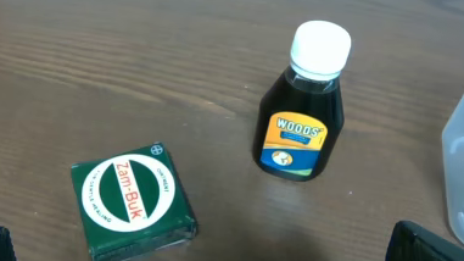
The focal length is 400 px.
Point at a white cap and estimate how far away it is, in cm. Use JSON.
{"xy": [323, 39], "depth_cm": 21.5}
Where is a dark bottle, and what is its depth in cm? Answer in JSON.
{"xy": [301, 106], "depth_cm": 23.6}
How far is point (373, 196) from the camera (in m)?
0.272
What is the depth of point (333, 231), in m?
0.253
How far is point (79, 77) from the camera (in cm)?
36.0
